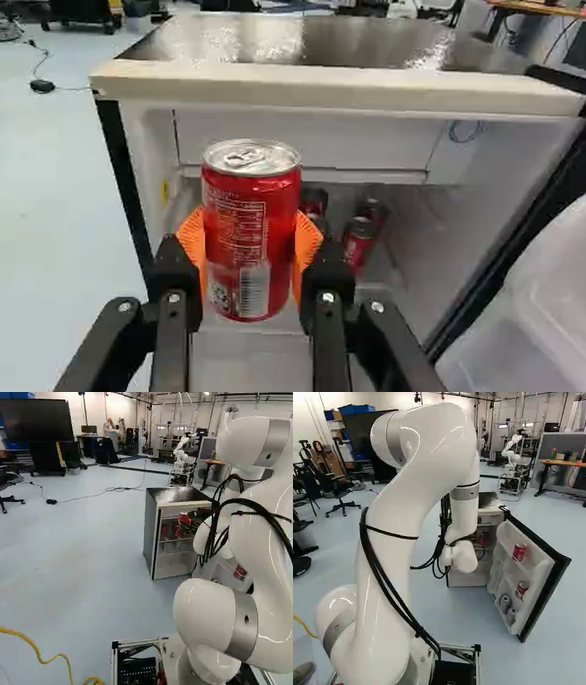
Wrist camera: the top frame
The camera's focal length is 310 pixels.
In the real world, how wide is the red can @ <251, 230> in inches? Approximately 1.9 inches.
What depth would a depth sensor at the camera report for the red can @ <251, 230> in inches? Approximately 6.3 inches.
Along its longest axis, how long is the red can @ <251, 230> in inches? Approximately 4.1 inches.
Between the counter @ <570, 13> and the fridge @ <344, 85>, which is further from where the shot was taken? The counter.
